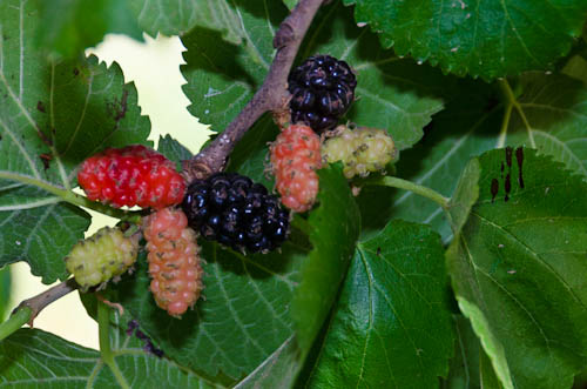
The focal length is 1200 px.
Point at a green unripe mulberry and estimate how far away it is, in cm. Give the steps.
Location: (359, 149)
Opposite edges: (322, 148), (396, 152)
Span in the image = √((396 - 322)² + (152 - 148)²) = 74 px
True span ≈ 1.5 cm
Depth = focal length × true span / span in the image = 1200 × 1.5 / 74 = 24.3 cm
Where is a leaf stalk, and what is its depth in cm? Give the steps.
Location: (518, 109)
Opposite edges: (501, 79), (532, 147)
Span in the image = √((532 - 501)² + (147 - 79)²) = 75 px
True span ≈ 1.9 cm
Depth = focal length × true span / span in the image = 1200 × 1.9 / 75 = 30.4 cm
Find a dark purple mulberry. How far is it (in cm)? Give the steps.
Location: (236, 213)
Opposite edges: (187, 193), (287, 234)
Span in the image = √((287 - 187)² + (234 - 193)²) = 108 px
True span ≈ 2.2 cm
Depth = focal length × true span / span in the image = 1200 × 2.2 / 108 = 24.4 cm
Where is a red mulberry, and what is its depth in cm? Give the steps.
Location: (132, 178)
Opposite edges: (79, 172), (184, 185)
Span in the image = √((184 - 79)² + (185 - 172)²) = 106 px
True span ≈ 2.2 cm
Depth = focal length × true span / span in the image = 1200 × 2.2 / 106 = 24.9 cm
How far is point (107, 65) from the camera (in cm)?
26.6
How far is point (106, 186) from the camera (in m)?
0.246
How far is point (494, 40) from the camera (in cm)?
24.7
